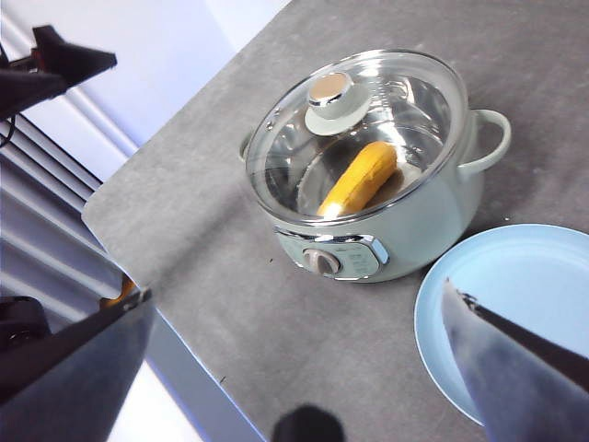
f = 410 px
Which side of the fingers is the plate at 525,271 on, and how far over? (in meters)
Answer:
To line the gripper up with the plate at 525,271, it needs to move 0.220 meters to the right.
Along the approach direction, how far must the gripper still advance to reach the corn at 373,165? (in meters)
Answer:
Only counting the approach direction, the corn at 373,165 is forward of the fingertip plane by 0.338 meters.
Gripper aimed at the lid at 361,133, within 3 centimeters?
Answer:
no
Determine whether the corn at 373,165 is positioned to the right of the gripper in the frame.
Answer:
yes
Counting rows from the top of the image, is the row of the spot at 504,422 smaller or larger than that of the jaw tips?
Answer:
The row number is larger for the spot at 504,422.
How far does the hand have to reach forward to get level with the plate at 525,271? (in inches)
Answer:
The forward offset of the plate at 525,271 from the gripper's fingertips along the approach axis is 9.8 inches.
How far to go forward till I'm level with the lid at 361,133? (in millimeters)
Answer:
Projected onto the approach axis, the distance from the fingertips to the lid at 361,133 comes to 411 millimeters.
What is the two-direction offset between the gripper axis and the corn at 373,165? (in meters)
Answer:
To center the corn at 373,165 on the tool axis, the gripper moves 0.081 meters to the right and 0.039 meters down.
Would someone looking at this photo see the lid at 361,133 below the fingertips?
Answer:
No.
